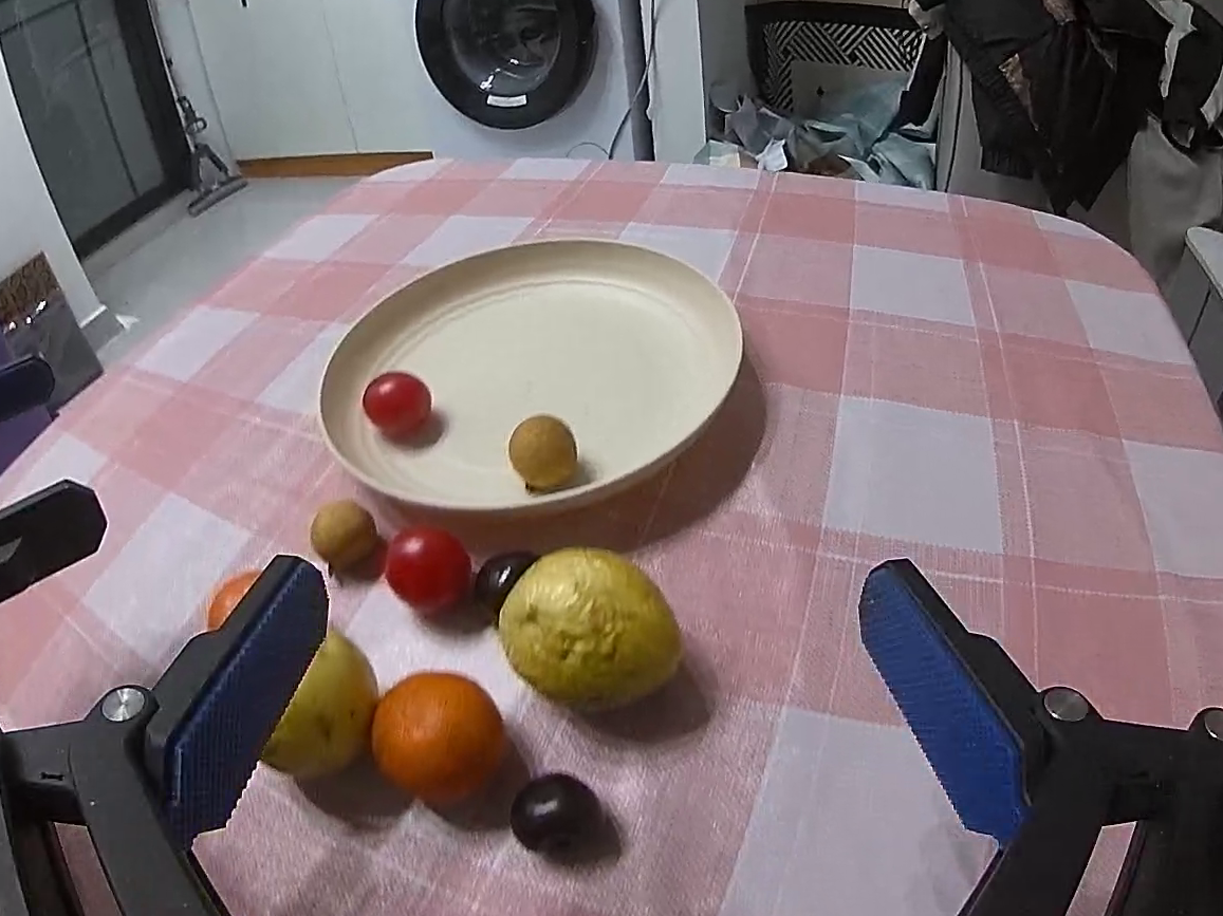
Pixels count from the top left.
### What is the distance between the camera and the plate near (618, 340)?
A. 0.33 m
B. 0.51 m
A. 0.33 m

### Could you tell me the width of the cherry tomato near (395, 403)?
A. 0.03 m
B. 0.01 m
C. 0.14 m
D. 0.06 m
A. 0.03 m

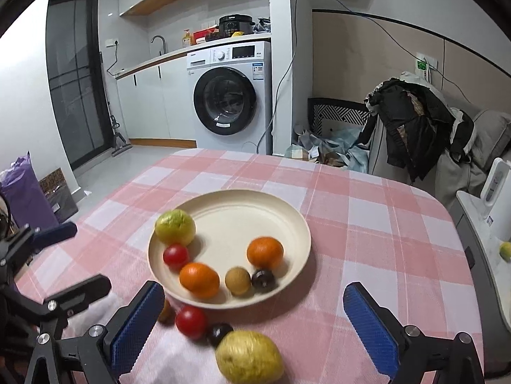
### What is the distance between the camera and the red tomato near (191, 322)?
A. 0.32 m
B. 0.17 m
B. 0.17 m

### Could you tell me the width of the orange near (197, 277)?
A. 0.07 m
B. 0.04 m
B. 0.04 m

